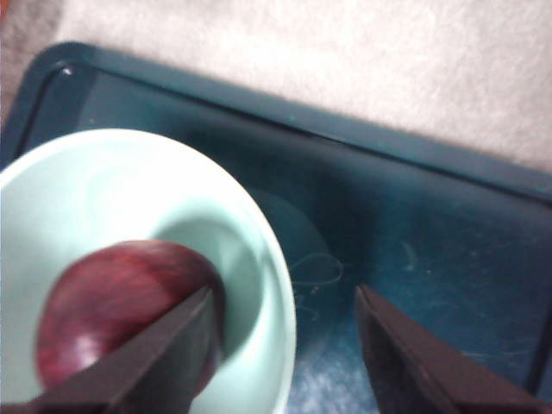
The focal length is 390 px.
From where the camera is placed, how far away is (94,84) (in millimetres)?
191

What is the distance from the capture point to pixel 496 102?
0.15 meters

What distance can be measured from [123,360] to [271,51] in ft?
0.47

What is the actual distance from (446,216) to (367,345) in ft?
0.22

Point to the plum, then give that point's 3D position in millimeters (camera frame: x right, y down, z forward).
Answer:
(121, 301), at (-46, 27, 112)

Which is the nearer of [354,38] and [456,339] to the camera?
[456,339]

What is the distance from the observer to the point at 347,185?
0.523 feet

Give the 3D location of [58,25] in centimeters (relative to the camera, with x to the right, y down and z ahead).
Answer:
(-11.7, -9.4, 20.2)

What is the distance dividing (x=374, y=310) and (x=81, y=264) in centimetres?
9.0

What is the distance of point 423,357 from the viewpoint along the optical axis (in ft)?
0.26

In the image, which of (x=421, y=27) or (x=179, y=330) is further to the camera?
(x=421, y=27)

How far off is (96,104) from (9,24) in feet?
0.26

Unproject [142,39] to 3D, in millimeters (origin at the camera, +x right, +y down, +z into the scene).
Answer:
(-68, -81, 191)

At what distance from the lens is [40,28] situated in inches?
8.06

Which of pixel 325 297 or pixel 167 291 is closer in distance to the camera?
pixel 167 291

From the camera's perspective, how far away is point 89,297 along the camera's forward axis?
4.41 inches

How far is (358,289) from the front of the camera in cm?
12.0

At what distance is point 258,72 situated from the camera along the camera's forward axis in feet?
0.58
